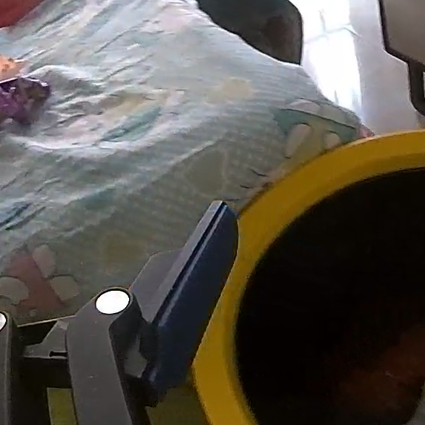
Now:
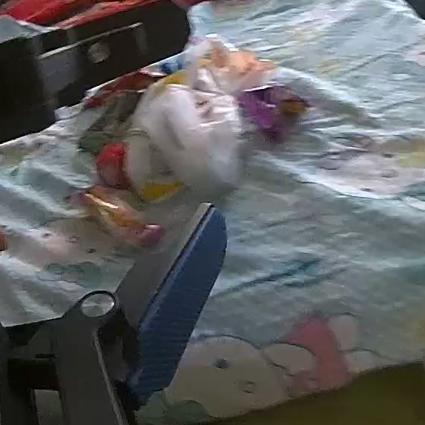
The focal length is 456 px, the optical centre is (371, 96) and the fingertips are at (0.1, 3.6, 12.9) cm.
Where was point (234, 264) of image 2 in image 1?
out of view
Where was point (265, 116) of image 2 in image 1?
[11, 104]
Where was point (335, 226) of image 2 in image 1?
[42, 176]
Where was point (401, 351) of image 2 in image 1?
[98, 276]
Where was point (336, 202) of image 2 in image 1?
[44, 157]
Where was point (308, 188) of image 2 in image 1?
[29, 151]
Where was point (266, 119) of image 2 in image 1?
[12, 107]
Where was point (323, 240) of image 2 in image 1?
[34, 189]
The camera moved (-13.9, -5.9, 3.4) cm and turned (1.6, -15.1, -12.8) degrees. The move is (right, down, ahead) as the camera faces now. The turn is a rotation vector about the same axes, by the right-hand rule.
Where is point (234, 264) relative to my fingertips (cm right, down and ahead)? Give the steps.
In image 1: out of view, so can't triangulate
Depth: about 24.6 cm
Right of the camera: about -8.1 cm
Down from the camera: about 9.8 cm
Offset = (right, down, depth) - fingertips = (-8.1, 9.8, 24.6) - (0.1, 3.6, 12.9) = (-8.2, 6.2, 11.7) cm
Between the fingers? no
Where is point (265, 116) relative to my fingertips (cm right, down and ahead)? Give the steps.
In image 1: (11, 104)
Lens distortion: too large to triangulate
Depth: about 34.0 cm
Right of the camera: about -8.1 cm
Down from the camera: about 1.5 cm
Offset = (right, down, depth) - fingertips = (-8.1, 1.5, 34.0) - (0.1, 3.6, 12.9) = (-8.2, -2.1, 21.1) cm
Between the fingers? no
